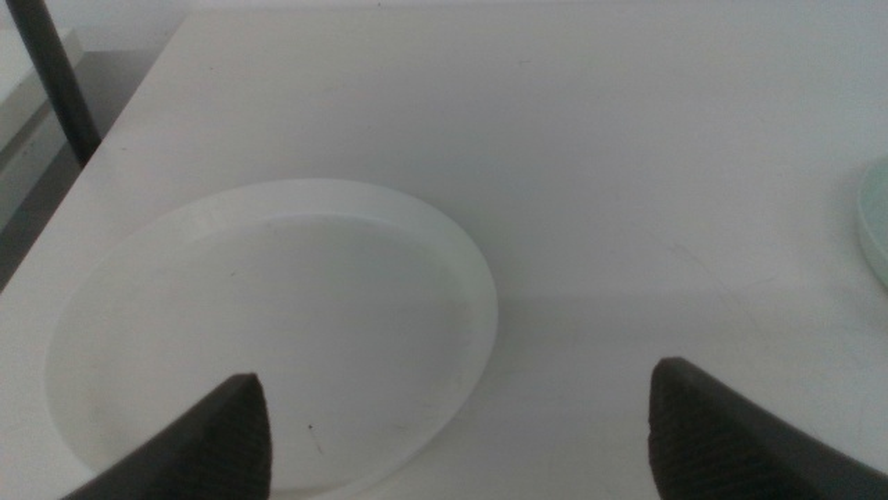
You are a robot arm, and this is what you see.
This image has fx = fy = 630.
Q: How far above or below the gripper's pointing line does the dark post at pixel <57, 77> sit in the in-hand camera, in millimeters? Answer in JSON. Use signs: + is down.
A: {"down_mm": -28}
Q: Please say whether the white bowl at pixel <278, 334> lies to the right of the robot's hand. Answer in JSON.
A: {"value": false}
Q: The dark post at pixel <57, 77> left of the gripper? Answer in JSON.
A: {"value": true}
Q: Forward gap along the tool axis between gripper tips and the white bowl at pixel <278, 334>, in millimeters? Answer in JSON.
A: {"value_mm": 150}
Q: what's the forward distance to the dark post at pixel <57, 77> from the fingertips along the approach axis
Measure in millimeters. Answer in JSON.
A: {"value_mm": 290}
